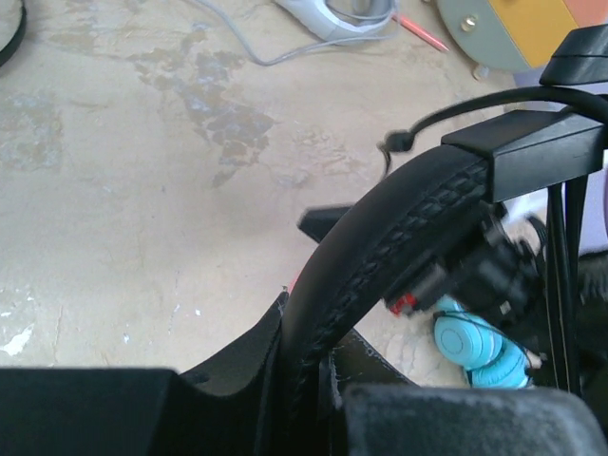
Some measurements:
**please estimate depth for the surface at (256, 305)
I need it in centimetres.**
46.7 cm.

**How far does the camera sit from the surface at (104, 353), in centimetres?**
40.3 cm.

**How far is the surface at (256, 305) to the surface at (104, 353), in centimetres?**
15.5 cm.

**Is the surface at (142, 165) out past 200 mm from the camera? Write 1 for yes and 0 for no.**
1

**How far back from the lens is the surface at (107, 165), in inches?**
17.1 in.

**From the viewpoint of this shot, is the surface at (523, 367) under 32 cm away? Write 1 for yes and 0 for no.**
0

